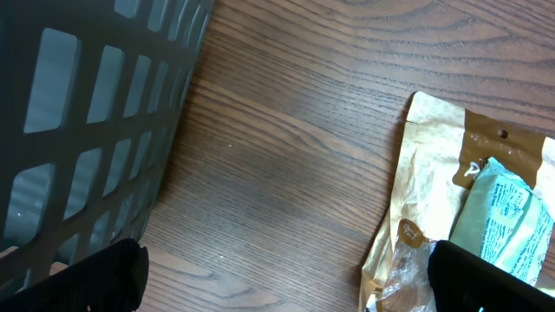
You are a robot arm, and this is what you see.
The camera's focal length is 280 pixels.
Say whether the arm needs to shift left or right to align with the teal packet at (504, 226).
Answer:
right
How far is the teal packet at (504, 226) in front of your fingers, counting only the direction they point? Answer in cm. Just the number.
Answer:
8
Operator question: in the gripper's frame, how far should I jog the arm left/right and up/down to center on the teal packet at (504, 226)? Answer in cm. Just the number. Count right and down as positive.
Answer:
[16, 5]
